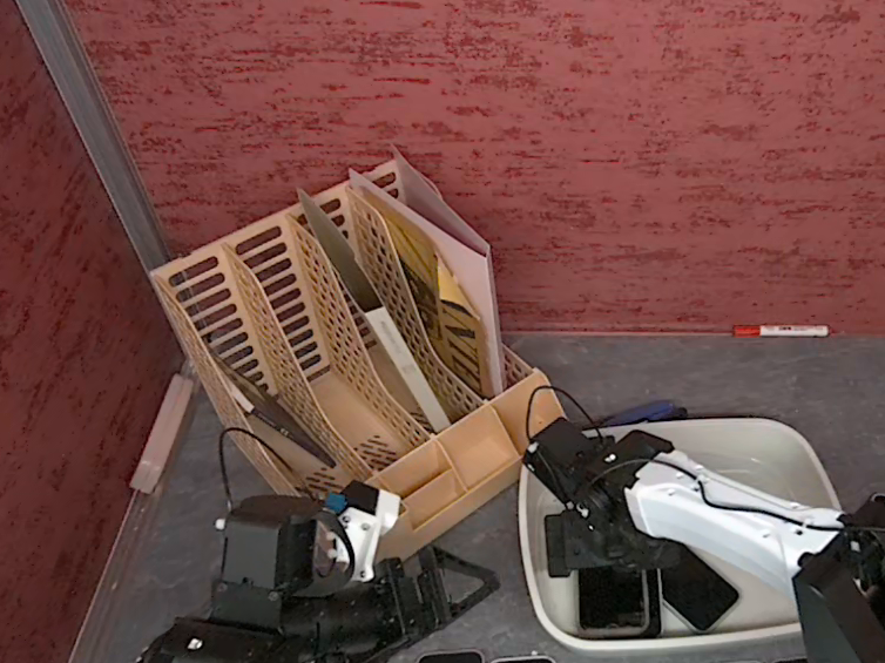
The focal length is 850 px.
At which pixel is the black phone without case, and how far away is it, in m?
(691, 593), 0.971 m
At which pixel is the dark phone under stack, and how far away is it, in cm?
(626, 599), 94.1 cm
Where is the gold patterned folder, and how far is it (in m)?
(457, 251), 0.902 m
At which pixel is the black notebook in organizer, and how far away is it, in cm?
(270, 406), 112.4 cm
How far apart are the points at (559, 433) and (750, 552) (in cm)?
25.3
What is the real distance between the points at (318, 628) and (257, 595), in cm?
6.4
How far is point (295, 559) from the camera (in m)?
0.616
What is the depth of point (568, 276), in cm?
119.2
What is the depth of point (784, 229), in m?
1.126
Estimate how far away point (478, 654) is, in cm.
91.8
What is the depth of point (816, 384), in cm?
118.5
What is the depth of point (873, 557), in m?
0.609
